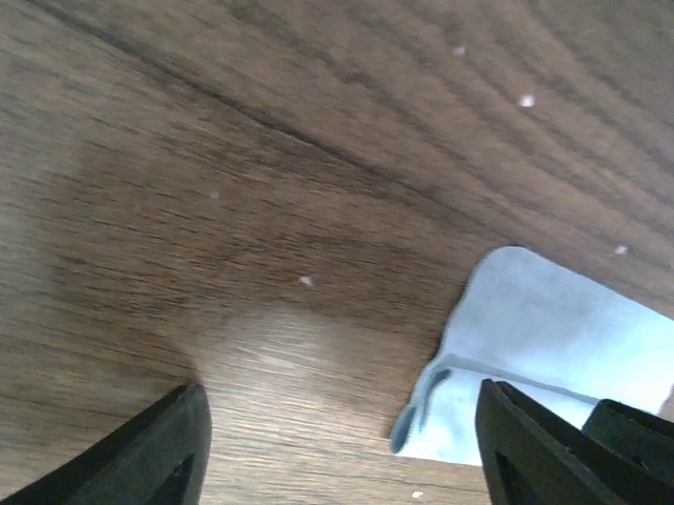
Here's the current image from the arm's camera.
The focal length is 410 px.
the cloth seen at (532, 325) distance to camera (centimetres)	13.3
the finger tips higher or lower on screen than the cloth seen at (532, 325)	lower
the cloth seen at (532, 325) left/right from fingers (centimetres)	right 6.1
